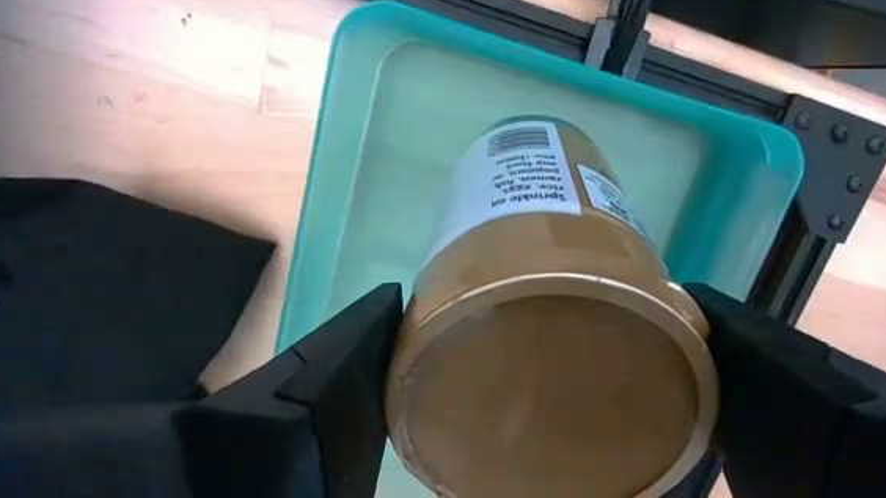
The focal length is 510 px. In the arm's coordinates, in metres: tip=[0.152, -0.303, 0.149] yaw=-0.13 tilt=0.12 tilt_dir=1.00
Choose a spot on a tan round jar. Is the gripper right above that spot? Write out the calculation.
Tan round jar: at (542, 294)
Spot straight below the gripper: (546, 304)
Offset right in the picture ~ -0.005 m
Offset up in the picture ~ 0.013 m
Picture right, in the arm's axes = (cos(yaw), sin(yaw)) = (cos(-0.13), sin(-0.13)) = (0.992, -0.130)
Picture up, in the arm's axes = (-sin(yaw), cos(yaw)) = (0.130, 0.992)
Move = offset right * picture right + offset up * picture up = -0.005 * (0.992, -0.130) + 0.013 * (0.130, 0.992) = (-0.003, 0.014) m
New position = tip + move = (0.152, -0.303) + (-0.003, 0.014) = (0.149, -0.289) m
Length of the move = sqrt((-0.003)**2 + 0.014**2) = 0.014 m
Lined up (within 0.02 m)? 0.014 < 0.02, so yes
